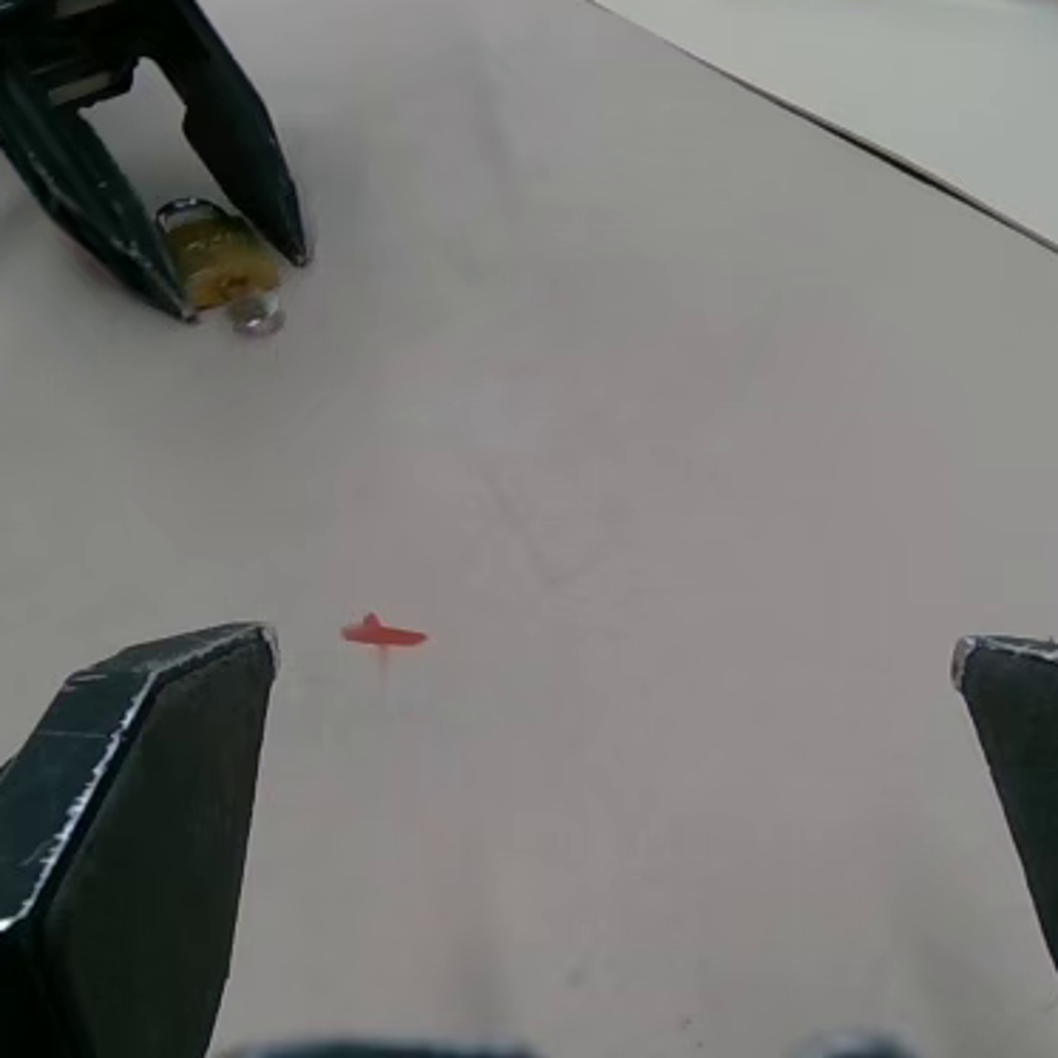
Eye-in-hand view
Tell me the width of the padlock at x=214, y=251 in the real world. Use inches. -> 1.0
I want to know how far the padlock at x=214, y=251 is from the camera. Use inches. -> 11.1
